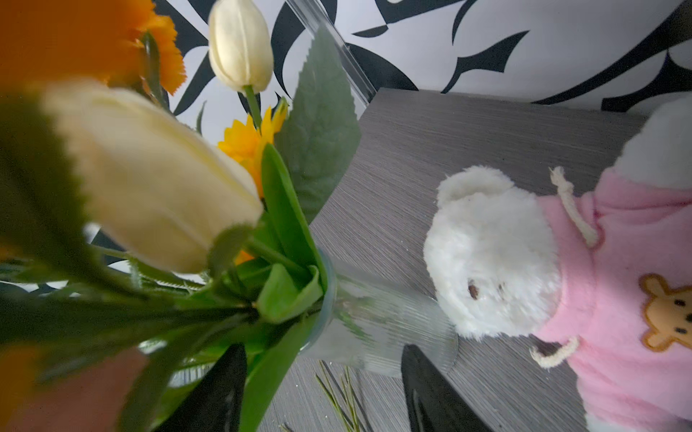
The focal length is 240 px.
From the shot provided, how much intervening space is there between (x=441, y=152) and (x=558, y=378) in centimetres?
26.9

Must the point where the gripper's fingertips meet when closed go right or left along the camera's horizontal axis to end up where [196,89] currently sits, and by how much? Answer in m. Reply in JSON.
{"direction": "left", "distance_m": 0.248}

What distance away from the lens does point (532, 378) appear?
20.8 cm

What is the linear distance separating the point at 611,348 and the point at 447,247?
0.344 feet

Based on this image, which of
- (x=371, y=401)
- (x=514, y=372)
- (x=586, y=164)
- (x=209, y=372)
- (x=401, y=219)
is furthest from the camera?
(x=401, y=219)

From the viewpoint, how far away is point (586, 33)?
0.730 ft

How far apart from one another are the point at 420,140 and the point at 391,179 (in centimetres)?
7.5

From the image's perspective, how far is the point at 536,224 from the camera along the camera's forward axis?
6.70 inches

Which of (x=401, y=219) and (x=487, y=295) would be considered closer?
(x=487, y=295)

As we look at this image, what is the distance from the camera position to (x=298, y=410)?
0.348 meters

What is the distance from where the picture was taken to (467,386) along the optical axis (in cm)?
23.4

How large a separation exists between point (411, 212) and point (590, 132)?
200mm

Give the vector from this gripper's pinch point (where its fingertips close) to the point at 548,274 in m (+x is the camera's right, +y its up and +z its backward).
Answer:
(0.140, 0.016, -0.063)

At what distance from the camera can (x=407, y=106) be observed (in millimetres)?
449

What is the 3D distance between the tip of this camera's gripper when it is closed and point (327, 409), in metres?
0.292

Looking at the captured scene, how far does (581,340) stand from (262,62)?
0.837 feet

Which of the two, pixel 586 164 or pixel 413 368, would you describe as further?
pixel 586 164

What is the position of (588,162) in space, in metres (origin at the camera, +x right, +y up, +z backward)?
(0.255, 0.051, -0.242)

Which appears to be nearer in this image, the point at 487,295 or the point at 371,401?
the point at 487,295

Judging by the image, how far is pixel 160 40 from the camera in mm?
139

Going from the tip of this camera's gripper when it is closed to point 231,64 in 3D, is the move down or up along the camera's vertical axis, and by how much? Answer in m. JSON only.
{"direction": "up", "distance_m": 0.124}

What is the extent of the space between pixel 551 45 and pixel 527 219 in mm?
201

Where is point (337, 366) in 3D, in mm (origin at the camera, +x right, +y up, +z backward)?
(5, -192, -335)

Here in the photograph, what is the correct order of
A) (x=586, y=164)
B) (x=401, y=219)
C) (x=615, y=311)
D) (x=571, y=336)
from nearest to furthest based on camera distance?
1. (x=615, y=311)
2. (x=571, y=336)
3. (x=586, y=164)
4. (x=401, y=219)

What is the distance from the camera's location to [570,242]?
157 mm

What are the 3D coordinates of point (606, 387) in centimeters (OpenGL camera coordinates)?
(17.1, -9.9, -15.1)

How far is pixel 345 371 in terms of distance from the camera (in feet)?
1.065
